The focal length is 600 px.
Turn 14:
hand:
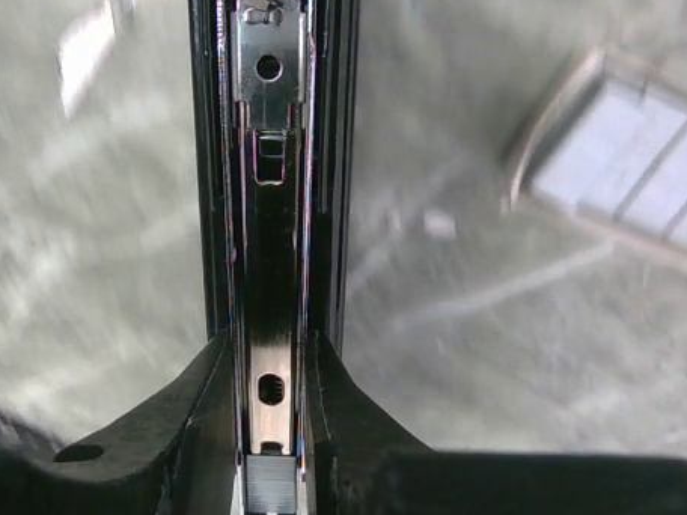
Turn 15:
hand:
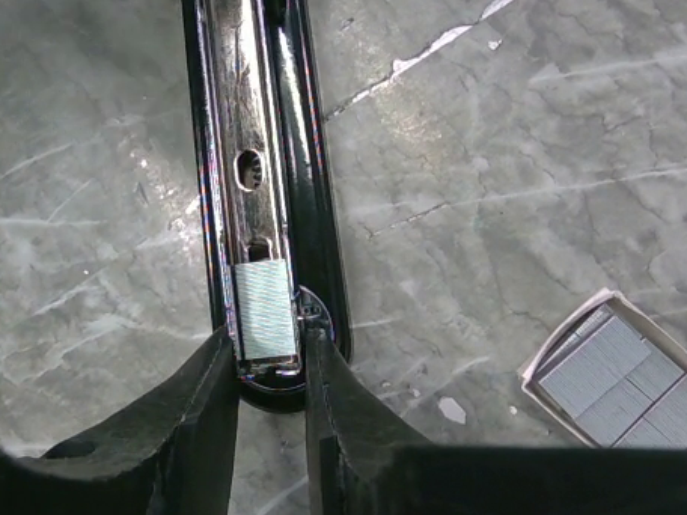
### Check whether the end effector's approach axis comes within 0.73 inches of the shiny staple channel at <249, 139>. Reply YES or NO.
NO

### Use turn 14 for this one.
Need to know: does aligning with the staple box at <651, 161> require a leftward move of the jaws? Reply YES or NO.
NO

